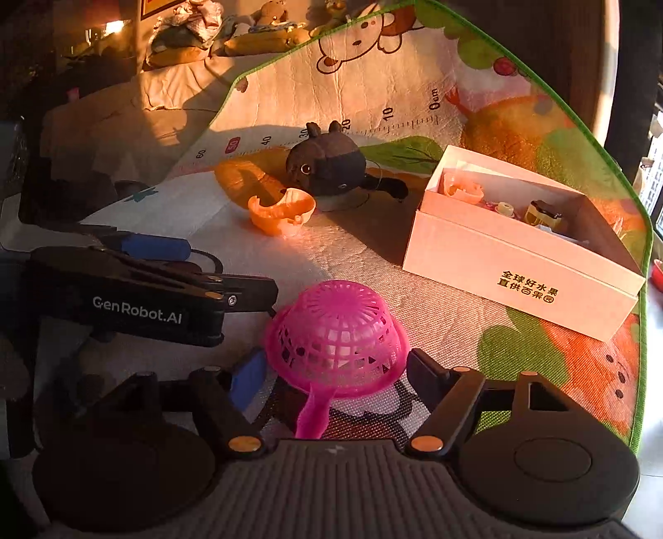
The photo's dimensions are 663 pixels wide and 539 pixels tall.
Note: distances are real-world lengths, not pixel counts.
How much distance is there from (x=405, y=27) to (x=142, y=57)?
2.13 m

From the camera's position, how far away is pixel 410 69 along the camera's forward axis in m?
0.48

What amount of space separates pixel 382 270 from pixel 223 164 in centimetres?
26.8

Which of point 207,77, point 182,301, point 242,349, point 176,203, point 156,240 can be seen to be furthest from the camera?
point 207,77

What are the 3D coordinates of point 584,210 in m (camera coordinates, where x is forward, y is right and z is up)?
(0.272, 0.297, 0.082)

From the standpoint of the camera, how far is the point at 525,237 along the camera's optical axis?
0.18 meters

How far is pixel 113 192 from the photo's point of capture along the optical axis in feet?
2.92

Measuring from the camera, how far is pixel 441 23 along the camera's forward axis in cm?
41.0

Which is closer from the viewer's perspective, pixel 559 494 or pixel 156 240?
pixel 559 494

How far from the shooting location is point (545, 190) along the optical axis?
30.0 cm

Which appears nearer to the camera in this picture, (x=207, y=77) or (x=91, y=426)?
(x=91, y=426)

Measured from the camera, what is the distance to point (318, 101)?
2.018ft

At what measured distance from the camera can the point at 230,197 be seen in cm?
31.0

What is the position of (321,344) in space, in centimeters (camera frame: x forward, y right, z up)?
(12.2, -0.6, -2.6)

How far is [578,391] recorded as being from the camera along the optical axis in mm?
150

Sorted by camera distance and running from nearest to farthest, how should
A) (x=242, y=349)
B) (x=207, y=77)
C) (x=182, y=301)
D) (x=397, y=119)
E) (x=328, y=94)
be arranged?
(x=182, y=301)
(x=242, y=349)
(x=397, y=119)
(x=328, y=94)
(x=207, y=77)

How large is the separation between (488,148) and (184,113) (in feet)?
4.54

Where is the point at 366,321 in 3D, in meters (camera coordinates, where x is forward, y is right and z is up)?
(0.127, 0.013, -0.017)

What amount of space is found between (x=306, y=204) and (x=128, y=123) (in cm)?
150.9

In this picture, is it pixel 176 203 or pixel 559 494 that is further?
pixel 176 203

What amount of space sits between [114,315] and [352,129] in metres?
0.60

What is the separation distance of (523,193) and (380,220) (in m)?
0.19

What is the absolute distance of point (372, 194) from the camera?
1.124ft
